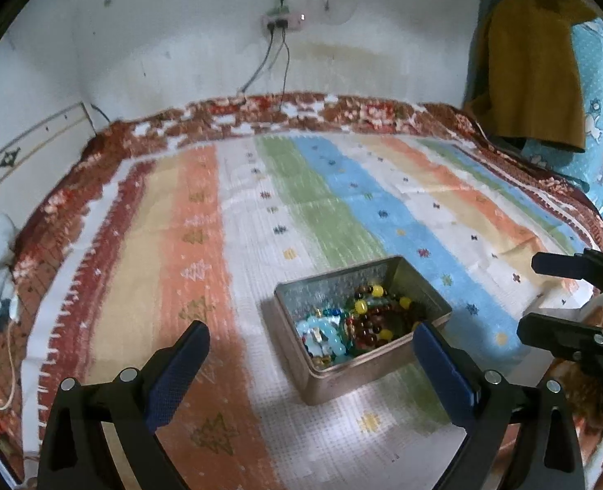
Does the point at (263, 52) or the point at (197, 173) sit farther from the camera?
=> The point at (263, 52).
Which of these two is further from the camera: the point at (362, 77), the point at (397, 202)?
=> The point at (362, 77).
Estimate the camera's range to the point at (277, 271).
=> ~32.3 cm.
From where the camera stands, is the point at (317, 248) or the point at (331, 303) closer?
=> The point at (331, 303).
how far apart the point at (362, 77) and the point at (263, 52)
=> ~50.4 cm.
